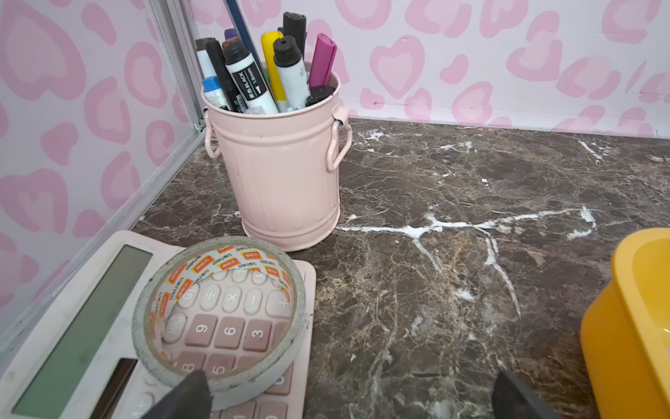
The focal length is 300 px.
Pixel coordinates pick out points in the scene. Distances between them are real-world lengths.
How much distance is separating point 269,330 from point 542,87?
1.454 feet

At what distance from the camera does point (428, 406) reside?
0.554 feet

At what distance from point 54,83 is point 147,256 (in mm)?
199

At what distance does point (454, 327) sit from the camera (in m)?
0.20

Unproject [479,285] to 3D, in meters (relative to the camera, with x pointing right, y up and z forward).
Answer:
(0.112, -0.056, 0.223)

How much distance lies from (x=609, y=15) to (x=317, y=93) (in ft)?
1.24

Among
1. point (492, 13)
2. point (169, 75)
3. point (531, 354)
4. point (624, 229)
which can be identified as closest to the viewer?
point (531, 354)

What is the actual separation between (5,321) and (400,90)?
0.47 meters

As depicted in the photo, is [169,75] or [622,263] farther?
[169,75]

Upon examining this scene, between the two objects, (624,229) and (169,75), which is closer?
(624,229)

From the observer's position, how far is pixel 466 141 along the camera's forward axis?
0.37 metres

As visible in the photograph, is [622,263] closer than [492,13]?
Yes

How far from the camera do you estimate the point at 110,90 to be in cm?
33.8

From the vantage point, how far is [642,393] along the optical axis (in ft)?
0.40

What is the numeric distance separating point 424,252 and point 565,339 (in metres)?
0.11

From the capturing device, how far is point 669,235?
15.8cm

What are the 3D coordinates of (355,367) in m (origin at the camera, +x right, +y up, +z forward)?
(0.013, -0.094, 0.186)

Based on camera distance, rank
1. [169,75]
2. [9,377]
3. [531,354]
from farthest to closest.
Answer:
1. [169,75]
2. [531,354]
3. [9,377]

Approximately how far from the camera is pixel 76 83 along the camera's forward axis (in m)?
0.30

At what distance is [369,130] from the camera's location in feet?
1.28

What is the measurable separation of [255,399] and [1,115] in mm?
290

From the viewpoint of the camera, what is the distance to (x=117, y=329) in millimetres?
179

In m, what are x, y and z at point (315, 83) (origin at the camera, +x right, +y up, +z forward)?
(-0.014, 0.085, 0.218)
